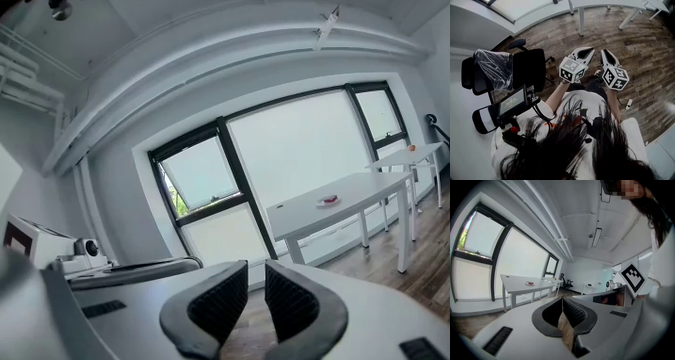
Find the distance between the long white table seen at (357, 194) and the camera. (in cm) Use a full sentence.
From where the picture was taken, the long white table seen at (357, 194) is about 53 cm away.
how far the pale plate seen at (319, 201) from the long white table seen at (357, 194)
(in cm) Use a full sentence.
In the real scene, the pale plate seen at (319, 201) and the long white table seen at (357, 194) are separated by 22 cm, point to point.
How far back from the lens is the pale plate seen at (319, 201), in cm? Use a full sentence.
Along the camera's viewing axis, the pale plate seen at (319, 201) is 69 cm out.
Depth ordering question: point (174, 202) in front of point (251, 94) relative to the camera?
no
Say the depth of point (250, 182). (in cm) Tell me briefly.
Point (250, 182) is at a depth of 143 cm.
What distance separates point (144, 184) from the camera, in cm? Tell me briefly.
The z-distance from the camera to point (144, 184) is 135 cm.
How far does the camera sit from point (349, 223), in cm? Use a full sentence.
Relative to the camera, point (349, 223) sits at a depth of 125 cm.
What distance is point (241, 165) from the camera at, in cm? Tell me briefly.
Point (241, 165) appears at a camera distance of 140 cm.
